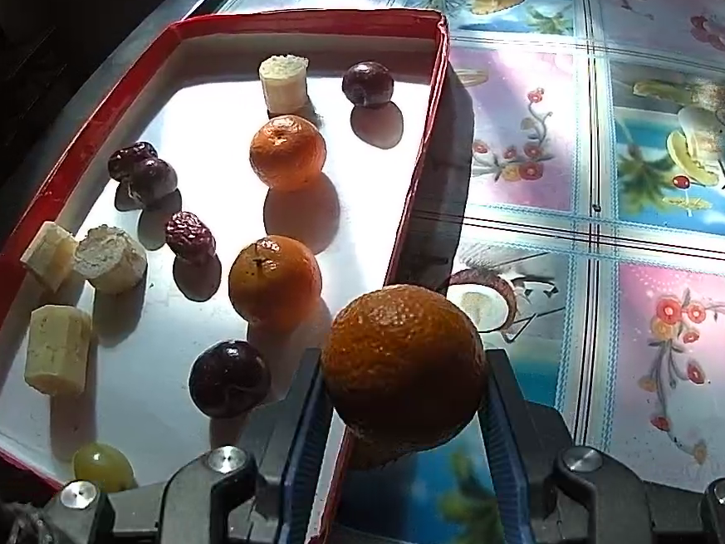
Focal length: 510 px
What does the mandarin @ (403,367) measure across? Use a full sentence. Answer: The breadth of the mandarin @ (403,367) is about 0.035 m.
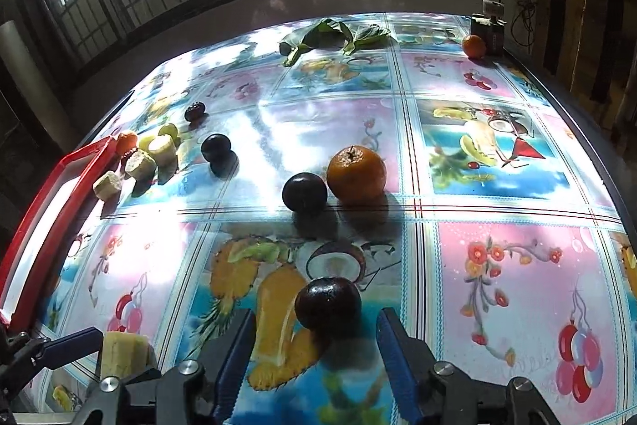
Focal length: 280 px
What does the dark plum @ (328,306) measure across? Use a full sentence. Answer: The breadth of the dark plum @ (328,306) is about 0.031 m.
